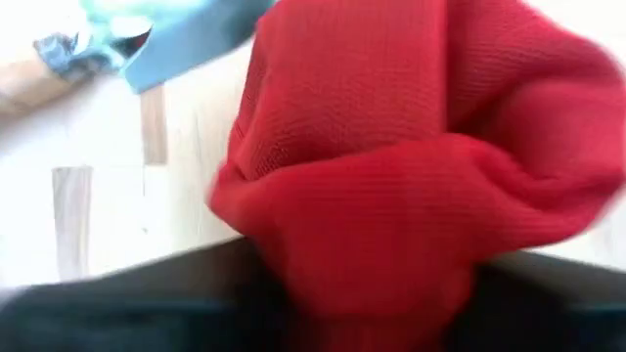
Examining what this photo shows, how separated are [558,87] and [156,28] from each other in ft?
0.372

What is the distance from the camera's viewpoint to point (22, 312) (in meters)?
0.039

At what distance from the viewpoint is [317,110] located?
0.063m

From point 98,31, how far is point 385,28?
3.90 inches

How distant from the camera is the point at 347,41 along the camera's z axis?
0.062m

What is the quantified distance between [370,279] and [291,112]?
0.118 feet

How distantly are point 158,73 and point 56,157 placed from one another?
0.170 feet

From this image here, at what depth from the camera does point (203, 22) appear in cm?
10.8

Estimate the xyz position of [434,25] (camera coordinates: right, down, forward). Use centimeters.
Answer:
(2.4, -3.0, 6.2)

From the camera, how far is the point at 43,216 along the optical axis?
0.120 metres

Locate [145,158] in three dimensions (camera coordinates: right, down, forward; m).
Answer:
(-0.062, -0.007, 0.118)

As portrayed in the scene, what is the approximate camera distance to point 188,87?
0.378 ft

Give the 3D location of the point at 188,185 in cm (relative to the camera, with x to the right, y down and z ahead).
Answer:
(-4.7, 0.3, 11.8)

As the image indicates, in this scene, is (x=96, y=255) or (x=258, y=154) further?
(x=96, y=255)

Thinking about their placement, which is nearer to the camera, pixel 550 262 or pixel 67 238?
pixel 550 262

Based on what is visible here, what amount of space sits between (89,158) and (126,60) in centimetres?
4.0

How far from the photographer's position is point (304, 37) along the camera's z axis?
0.211 feet

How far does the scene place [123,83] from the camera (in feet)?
0.373

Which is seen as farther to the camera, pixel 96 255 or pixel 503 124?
pixel 96 255

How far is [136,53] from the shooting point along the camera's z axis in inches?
4.19

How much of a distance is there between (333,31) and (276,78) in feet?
0.048
